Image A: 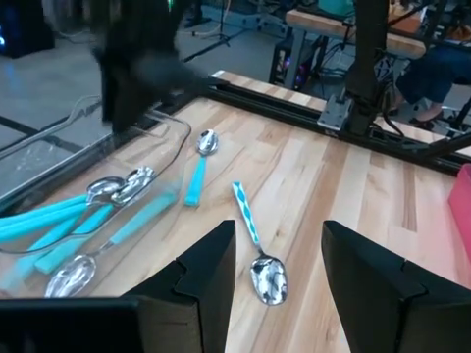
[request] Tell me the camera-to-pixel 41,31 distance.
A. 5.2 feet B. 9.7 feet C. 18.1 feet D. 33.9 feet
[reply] B. 9.7 feet
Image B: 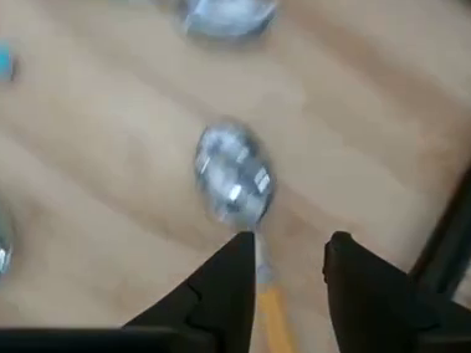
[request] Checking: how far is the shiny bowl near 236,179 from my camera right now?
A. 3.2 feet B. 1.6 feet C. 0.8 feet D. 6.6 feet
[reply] C. 0.8 feet
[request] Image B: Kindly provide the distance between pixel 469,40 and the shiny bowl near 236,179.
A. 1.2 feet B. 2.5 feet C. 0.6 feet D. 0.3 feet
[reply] C. 0.6 feet
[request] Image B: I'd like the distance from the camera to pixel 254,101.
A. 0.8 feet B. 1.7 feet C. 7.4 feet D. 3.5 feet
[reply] A. 0.8 feet
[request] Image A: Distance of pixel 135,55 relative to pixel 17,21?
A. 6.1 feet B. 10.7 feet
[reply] B. 10.7 feet
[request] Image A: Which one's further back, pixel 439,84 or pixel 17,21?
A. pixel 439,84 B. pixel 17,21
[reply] B. pixel 17,21
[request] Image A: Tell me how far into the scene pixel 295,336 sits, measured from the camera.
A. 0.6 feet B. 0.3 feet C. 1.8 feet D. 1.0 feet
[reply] D. 1.0 feet
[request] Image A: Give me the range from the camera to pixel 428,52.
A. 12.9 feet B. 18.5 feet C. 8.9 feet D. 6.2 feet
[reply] D. 6.2 feet
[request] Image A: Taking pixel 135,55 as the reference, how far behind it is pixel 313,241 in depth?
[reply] 0.5 feet.
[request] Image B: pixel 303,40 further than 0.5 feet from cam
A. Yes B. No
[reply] A. Yes
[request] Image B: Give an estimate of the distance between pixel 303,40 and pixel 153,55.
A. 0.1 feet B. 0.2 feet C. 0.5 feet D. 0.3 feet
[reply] D. 0.3 feet
